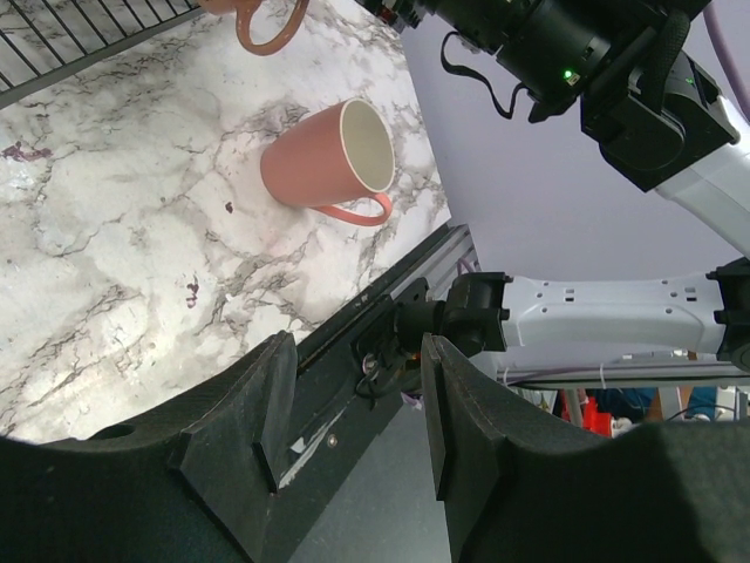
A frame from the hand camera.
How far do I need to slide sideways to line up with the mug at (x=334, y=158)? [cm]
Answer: 2.9 cm left
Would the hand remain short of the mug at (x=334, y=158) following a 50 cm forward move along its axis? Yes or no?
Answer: no
